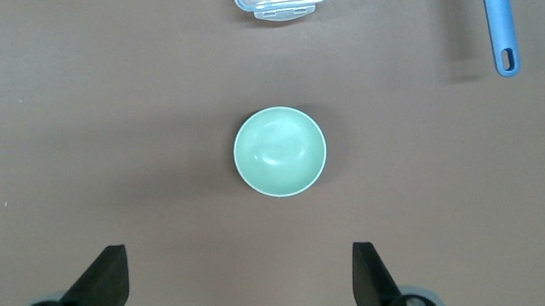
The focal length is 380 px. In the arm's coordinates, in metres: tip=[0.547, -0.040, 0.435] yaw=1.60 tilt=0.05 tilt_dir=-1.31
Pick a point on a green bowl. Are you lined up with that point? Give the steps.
Green bowl: pixel (279, 142)
Spot straight below the gripper: (268, 116)
Offset right in the image ≈ 0.016 m
Offset up in the image ≈ -0.043 m
Image right, in the arm's axes = (cos(yaw), sin(yaw)) = (cos(1.60), sin(1.60)) = (-0.029, 1.000)
Image up, in the arm's axes = (-sin(yaw), cos(yaw)) = (-1.000, -0.029)
Move = offset right * image right + offset up * image up = 0.016 * (-0.029, 1.000) + (-0.043) * (-1.000, -0.029) = (0.043, 0.017) m
Target = tip + move = (0.547, -0.040) + (0.043, 0.017) = (0.590, -0.023) m
Distance to move = sqrt(0.043^2 + 0.017^2) = 0.046 m
Lined up (within 0.02 m)? 0.046 >= 0.02, so no
